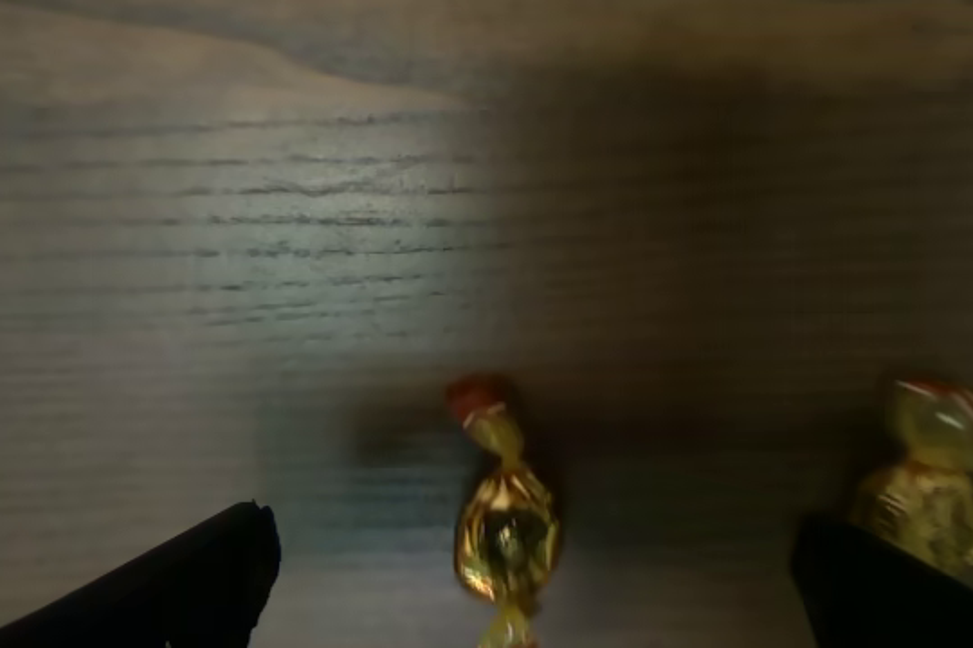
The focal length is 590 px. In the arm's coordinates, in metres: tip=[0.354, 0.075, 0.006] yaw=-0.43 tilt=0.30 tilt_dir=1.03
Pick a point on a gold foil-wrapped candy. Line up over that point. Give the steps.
Gold foil-wrapped candy: pixel (505, 530)
Spot straight below the gripper: (541, 478)
Error right in the picture: about -0.006 m
Error up in the picture: about -0.008 m
Picture right, in the arm's axes = (cos(yaw), sin(yaw)) = (cos(-0.43), sin(-0.43)) = (0.909, -0.417)
Picture up, in the arm's axes = (-sin(yaw), cos(yaw)) = (0.417, 0.909)
Move = error right * picture right + error up * picture up = -0.006 * (0.909, -0.417) + (-0.008) * (0.417, 0.909) = (-0.009, -0.005) m
Target = tip + move = (0.354, 0.075) + (-0.009, -0.005) = (0.345, 0.070) m
Distance to move = sqrt((-0.009)^2 + (-0.005)^2) = 0.010 m
Lined up already (within 0.02 m)? 0.010 < 0.02, so yes
